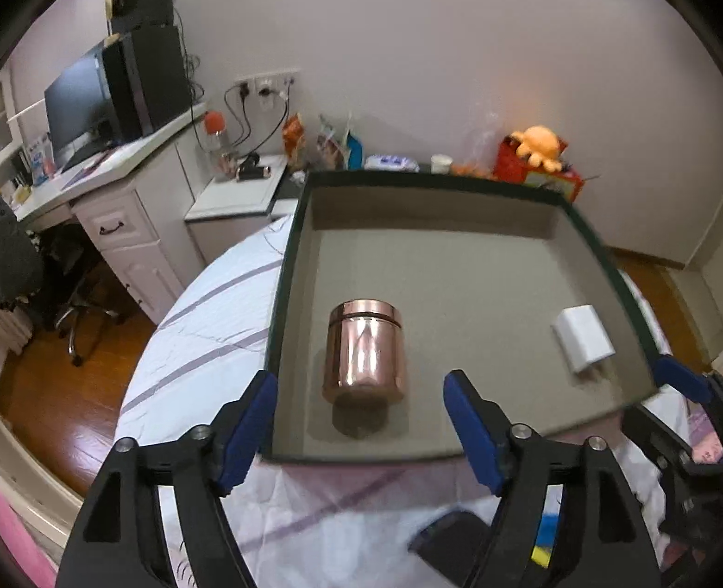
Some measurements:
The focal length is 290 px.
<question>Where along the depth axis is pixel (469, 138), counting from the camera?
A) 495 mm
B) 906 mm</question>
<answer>B</answer>
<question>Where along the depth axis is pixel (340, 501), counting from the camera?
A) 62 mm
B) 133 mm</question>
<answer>B</answer>
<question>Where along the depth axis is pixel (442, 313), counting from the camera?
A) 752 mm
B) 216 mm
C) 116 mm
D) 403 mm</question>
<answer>B</answer>
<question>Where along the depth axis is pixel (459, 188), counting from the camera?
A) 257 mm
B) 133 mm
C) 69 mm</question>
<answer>A</answer>
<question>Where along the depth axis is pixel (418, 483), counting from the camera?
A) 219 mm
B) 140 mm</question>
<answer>B</answer>
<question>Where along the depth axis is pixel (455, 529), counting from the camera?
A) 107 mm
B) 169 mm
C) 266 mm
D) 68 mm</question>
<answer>A</answer>
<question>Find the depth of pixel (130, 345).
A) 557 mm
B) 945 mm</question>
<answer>B</answer>
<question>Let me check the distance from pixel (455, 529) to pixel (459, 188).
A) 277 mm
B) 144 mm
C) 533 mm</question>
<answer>A</answer>
